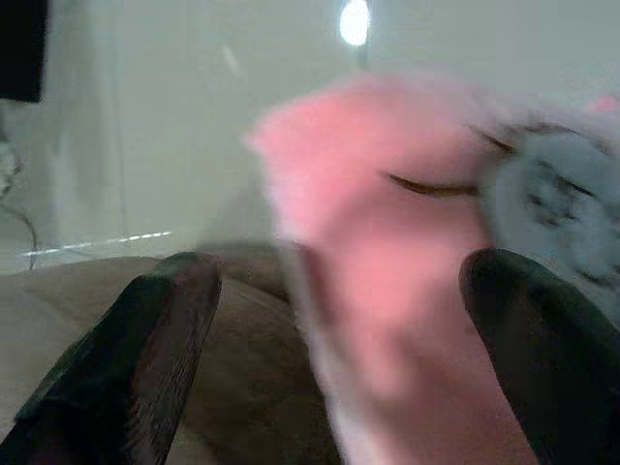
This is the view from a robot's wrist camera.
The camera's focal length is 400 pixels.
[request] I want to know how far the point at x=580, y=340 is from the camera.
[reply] 64mm
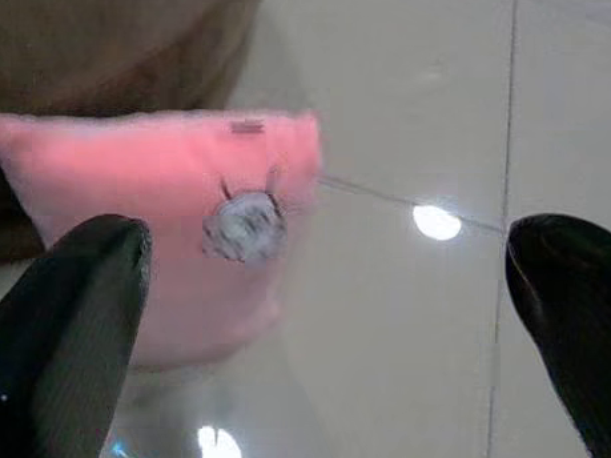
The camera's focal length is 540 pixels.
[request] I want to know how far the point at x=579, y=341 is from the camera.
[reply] 84mm
